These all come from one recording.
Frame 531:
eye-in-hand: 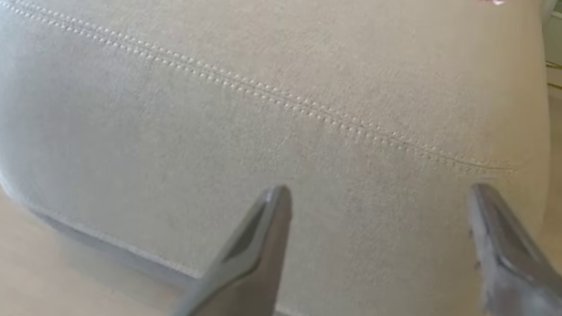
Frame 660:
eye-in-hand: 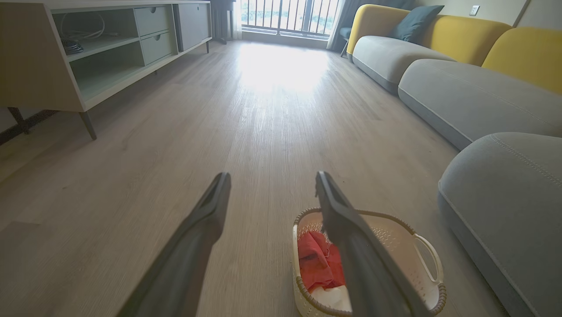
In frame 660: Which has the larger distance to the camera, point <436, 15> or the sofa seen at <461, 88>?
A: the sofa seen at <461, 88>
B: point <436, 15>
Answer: B
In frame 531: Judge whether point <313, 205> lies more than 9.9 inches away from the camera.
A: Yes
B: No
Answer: A
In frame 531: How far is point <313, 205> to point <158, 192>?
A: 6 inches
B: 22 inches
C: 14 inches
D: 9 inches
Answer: A
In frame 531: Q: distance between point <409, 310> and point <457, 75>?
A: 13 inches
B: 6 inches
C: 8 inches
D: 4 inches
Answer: C
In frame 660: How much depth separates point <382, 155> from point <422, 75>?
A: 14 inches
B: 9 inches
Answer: A
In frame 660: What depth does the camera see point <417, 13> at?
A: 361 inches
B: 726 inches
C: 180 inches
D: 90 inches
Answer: D
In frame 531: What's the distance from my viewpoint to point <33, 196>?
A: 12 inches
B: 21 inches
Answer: B
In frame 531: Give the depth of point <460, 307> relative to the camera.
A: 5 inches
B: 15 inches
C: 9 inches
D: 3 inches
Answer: B
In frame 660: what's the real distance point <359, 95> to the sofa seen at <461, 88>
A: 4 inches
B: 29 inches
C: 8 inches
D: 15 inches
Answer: B
